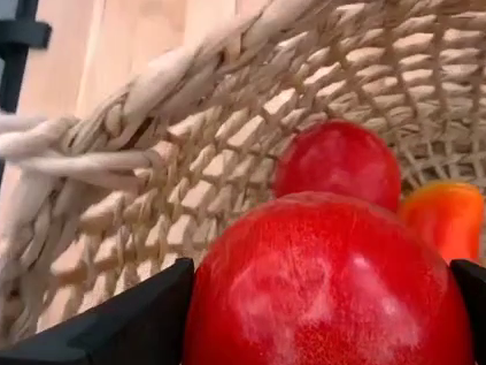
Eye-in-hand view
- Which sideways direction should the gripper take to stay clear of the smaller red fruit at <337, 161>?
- left
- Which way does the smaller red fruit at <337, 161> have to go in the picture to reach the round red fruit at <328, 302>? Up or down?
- down
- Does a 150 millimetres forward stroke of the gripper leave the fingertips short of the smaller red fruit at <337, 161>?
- no
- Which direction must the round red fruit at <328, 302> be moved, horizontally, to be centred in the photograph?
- left
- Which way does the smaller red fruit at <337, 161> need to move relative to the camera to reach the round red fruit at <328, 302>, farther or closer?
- closer
